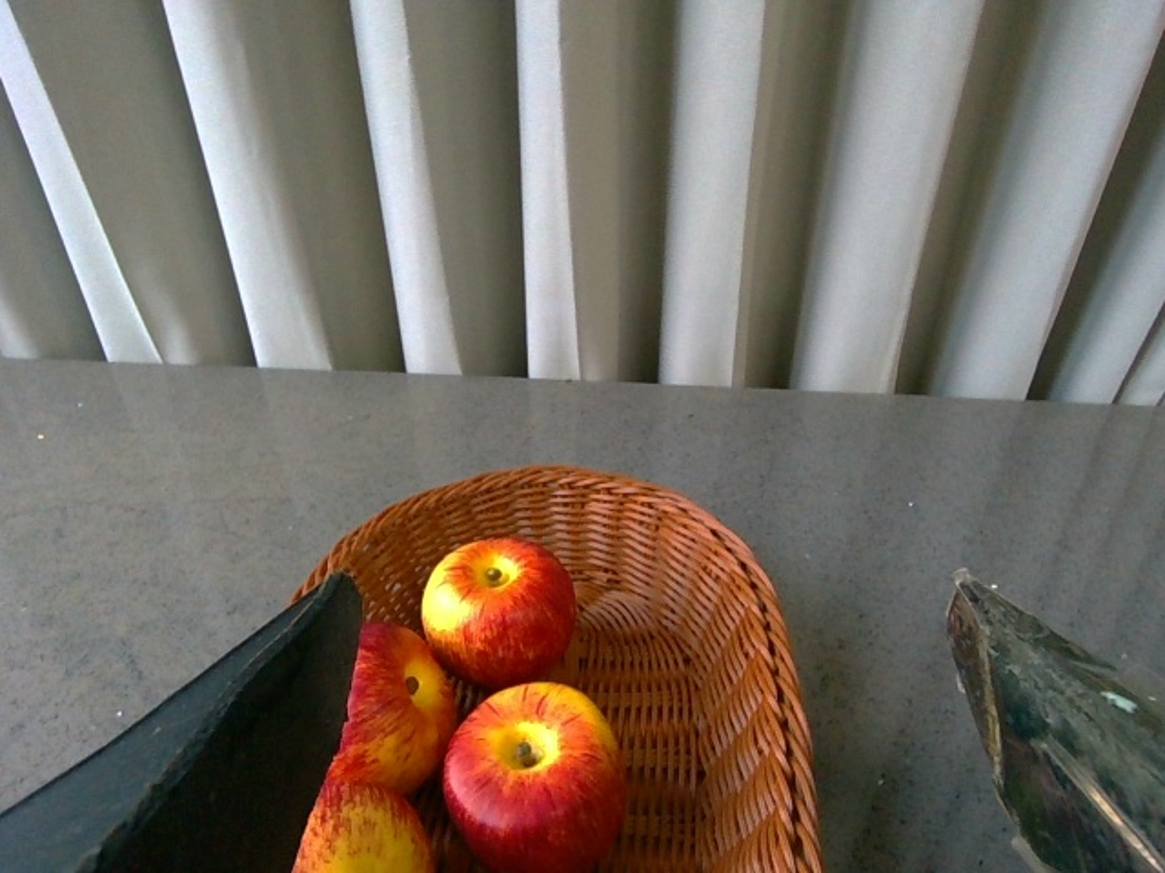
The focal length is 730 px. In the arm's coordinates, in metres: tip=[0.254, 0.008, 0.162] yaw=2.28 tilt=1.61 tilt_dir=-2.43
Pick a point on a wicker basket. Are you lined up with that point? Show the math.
Wicker basket: pixel (681, 653)
Going straight down, the gripper lands: below the image
Gap right in the image ≈ 0.049 m
Gap up in the image ≈ 0.209 m
Image right, in the arm's axes = (cos(yaw), sin(yaw)) = (cos(2.28), sin(2.28)) = (-0.651, 0.759)
Image up, in the arm's axes = (-sin(yaw), cos(yaw)) = (-0.759, -0.651)
Move = gap right × image right + gap up × image up = 0.049 × (-0.651, 0.759) + 0.209 × (-0.759, -0.651) = (-0.191, -0.099) m
Target = tip + move = (0.254, 0.008) + (-0.191, -0.099) = (0.063, -0.091) m
Distance to move = √((-0.191)² + (-0.099)²) = 0.215 m
Lined up (within 0.02 m)? 0.215 ≥ 0.02, so no
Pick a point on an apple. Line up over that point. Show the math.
Apple: pixel (532, 781)
Going straight down, the gripper lands: below the image
Gap right in the image ≈ -0.023 m
Gap up in the image ≈ 0.092 m
Image right, in the arm's axes = (cos(yaw), sin(yaw)) = (cos(2.28), sin(2.28)) = (-0.651, 0.759)
Image up, in the arm's axes = (-sin(yaw), cos(yaw)) = (-0.759, -0.651)
Move = gap right × image right + gap up × image up = -0.023 × (-0.651, 0.759) + 0.092 × (-0.759, -0.651) = (-0.055, -0.077) m
Target = tip + move = (0.254, 0.008) + (-0.055, -0.077) = (0.199, -0.069) m
Distance to move = √((-0.055)² + (-0.077)²) = 0.095 m
Lined up before moving (within 0.02 m)? 0.095 ≥ 0.02, so no
